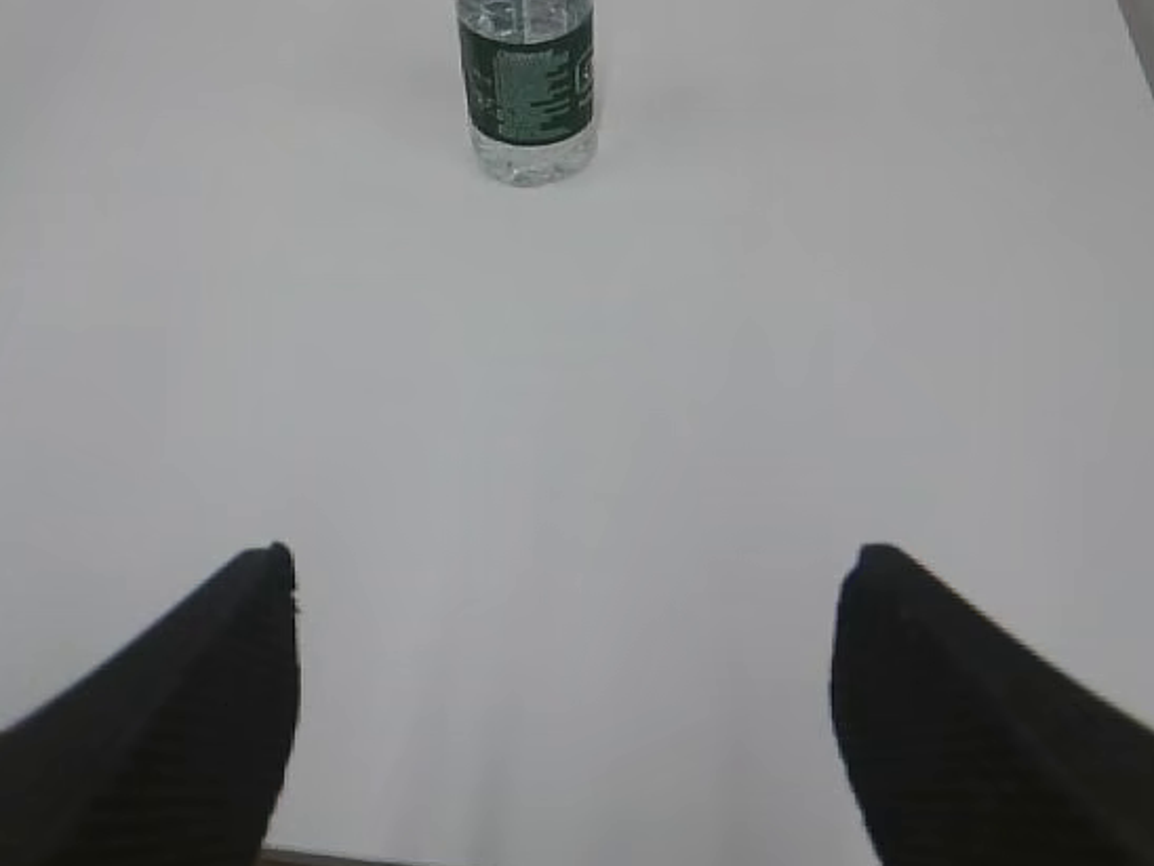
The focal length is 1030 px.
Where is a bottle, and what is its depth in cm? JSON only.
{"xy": [521, 60], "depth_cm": 42.4}
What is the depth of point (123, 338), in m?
0.431
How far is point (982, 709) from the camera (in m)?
0.090
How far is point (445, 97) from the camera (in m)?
0.523
